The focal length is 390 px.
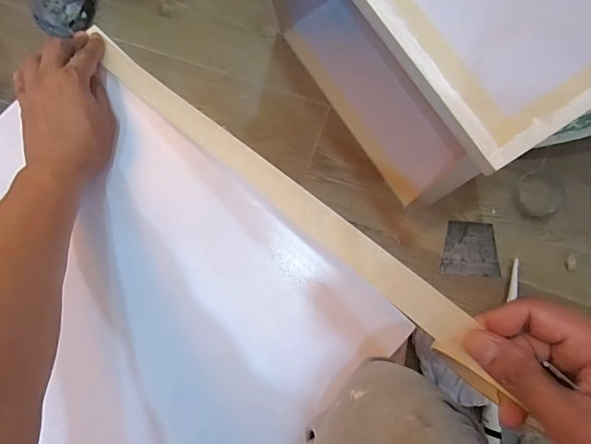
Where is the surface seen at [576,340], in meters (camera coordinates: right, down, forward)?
(0.147, 0.062, 0.204)

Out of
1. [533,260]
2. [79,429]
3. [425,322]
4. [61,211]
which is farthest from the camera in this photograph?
[533,260]

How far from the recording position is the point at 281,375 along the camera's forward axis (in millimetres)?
372

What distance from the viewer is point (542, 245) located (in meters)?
0.697

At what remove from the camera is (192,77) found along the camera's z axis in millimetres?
795

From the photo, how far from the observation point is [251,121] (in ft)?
2.530

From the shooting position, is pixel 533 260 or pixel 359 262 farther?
pixel 533 260

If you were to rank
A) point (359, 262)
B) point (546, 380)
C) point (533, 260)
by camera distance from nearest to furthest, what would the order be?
point (546, 380), point (359, 262), point (533, 260)

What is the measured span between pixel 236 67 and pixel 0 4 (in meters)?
0.523

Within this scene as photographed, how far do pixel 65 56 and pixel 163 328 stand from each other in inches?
11.19

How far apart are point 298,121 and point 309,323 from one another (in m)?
0.486

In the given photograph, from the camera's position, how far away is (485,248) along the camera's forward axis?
0.712 m

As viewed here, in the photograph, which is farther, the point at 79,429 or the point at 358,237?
the point at 79,429

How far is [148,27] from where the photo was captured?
0.809m

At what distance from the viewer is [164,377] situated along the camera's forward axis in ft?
1.254

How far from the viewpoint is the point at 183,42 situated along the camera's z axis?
0.807m

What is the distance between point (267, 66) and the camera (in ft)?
2.551

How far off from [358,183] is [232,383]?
1.528 ft

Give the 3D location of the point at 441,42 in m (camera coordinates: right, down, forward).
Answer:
(0.102, -0.125, 0.273)

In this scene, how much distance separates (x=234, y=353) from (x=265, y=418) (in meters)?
0.068

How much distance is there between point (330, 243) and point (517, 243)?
559 mm

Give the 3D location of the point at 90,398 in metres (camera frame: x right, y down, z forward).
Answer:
(-0.200, 0.172, 0.379)

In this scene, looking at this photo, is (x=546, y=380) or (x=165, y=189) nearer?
(x=546, y=380)
